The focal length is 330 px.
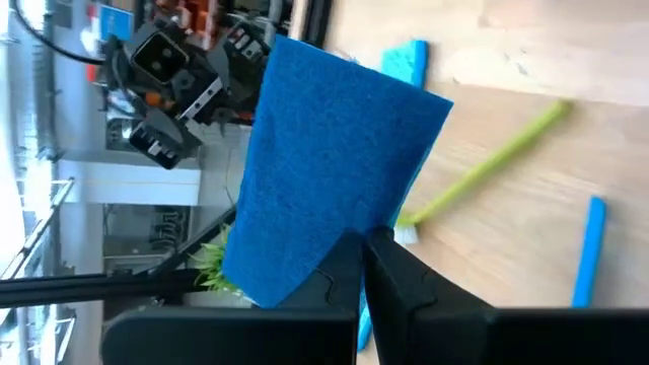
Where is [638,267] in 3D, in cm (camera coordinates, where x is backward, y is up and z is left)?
(-18.0, -4.6, -17.4)

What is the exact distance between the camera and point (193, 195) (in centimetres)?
489.9

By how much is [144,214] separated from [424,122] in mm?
5313

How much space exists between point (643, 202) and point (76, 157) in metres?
5.304

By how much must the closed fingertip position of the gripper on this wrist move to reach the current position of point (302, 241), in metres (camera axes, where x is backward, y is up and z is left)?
(-0.008, -0.002, 0.019)

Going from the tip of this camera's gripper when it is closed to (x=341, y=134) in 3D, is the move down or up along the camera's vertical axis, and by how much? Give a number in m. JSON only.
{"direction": "up", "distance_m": 0.034}

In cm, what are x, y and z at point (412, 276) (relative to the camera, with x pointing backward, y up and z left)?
(-7.0, -2.0, -1.9)

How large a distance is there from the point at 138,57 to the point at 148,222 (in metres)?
5.028

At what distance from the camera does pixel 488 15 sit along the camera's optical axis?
0.273 meters

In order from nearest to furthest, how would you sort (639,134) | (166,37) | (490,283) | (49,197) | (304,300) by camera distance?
1. (304,300)
2. (639,134)
3. (490,283)
4. (166,37)
5. (49,197)

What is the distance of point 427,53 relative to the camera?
1.091 feet

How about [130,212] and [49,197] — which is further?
[130,212]

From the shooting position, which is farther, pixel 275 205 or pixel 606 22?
pixel 606 22

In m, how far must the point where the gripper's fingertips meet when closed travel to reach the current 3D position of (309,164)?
0.030

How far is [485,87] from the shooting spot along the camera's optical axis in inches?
10.72

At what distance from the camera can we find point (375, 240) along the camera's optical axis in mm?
92

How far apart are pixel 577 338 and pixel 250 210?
10.6cm

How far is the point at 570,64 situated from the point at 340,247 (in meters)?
0.227

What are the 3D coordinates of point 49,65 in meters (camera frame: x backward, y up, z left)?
(-3.929, 1.449, 3.377)

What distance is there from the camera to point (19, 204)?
3.802 meters

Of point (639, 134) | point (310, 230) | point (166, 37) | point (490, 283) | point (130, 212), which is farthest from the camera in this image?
point (130, 212)

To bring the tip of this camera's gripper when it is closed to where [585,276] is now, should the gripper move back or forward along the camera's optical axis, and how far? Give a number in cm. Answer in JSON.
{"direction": "forward", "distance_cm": 7.8}

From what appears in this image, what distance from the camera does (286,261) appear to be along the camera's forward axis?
122 millimetres

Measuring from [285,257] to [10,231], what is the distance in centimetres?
510.1

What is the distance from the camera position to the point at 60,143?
162.20 inches

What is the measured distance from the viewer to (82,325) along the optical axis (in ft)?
14.235

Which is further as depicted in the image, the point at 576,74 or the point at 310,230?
the point at 576,74
